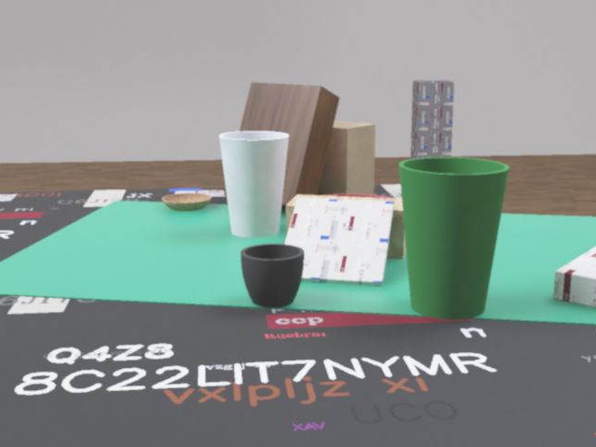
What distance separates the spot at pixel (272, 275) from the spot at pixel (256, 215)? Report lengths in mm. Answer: 214 mm.
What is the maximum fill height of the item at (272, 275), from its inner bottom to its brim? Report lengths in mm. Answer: 31 mm.
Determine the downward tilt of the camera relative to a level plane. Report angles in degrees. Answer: 13 deg.
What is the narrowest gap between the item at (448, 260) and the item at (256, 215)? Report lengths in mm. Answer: 205 mm.
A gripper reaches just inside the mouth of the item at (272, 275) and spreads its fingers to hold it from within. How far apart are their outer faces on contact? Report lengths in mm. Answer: 41 mm.
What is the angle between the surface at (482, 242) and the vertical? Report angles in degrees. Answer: 6 deg.
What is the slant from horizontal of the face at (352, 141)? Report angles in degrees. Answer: 90 deg.
